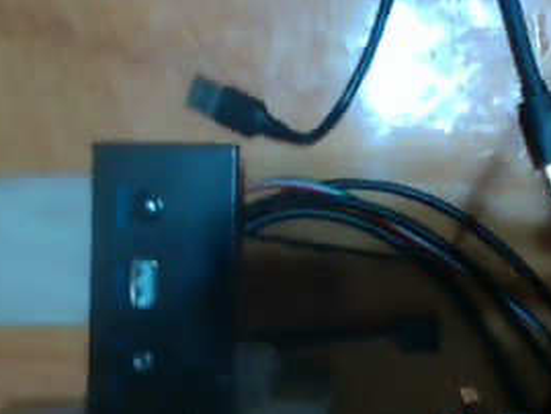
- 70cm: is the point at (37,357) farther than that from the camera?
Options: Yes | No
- No
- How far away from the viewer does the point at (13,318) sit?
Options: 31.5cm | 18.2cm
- 31.5cm
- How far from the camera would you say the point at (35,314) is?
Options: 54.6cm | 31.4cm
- 31.4cm
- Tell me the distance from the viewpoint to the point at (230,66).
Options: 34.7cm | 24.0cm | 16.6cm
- 34.7cm
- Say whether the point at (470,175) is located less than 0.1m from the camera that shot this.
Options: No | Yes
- No
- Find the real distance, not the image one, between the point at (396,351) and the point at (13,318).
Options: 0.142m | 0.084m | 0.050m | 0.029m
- 0.142m
